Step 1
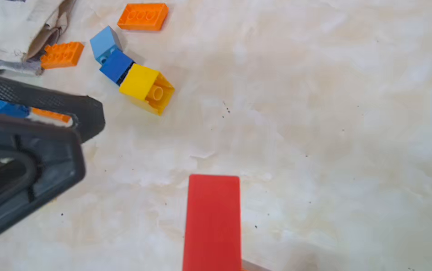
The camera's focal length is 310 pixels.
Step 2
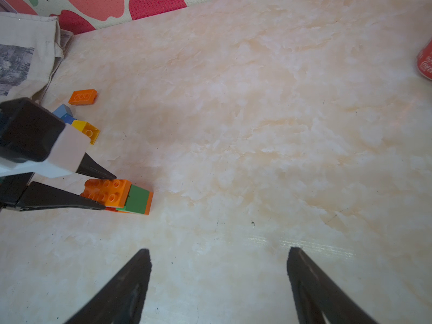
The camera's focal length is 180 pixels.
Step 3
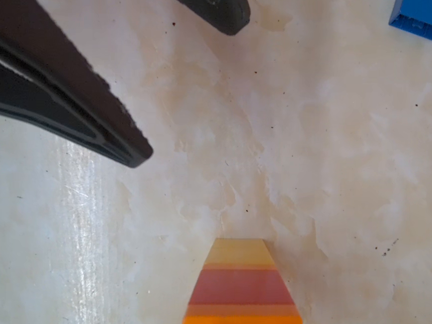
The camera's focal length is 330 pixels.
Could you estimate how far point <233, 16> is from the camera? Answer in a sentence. Point <233, 16> is at a depth of 5.4 inches.
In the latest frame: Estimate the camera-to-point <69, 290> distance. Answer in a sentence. Point <69, 290> sits 8.8 inches from the camera.
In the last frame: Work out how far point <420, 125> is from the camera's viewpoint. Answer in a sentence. Point <420, 125> has a depth from the camera of 8.5 inches.
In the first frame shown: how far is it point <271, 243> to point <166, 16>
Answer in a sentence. The distance of point <271, 243> from point <166, 16> is about 10.9 inches.
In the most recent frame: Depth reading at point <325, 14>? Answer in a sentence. From the lens, point <325, 14> is about 8.9 inches away.
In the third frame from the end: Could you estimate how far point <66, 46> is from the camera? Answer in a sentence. The camera sees point <66, 46> at a depth of 16.5 inches.
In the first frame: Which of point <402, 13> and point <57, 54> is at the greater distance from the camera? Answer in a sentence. Comparing point <57, 54> and point <402, 13>, the more distant object is point <57, 54>.
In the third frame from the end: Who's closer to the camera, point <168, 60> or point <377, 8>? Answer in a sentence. Of the two, point <168, 60> and point <377, 8>, the one nearest the camera is point <377, 8>.
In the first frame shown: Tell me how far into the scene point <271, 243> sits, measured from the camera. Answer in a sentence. Relative to the camera, point <271, 243> sits at a depth of 8.9 inches.
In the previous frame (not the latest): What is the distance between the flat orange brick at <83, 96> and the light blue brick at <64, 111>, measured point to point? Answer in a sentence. The real-world distance between the flat orange brick at <83, 96> and the light blue brick at <64, 111> is approximately 2.0 inches.
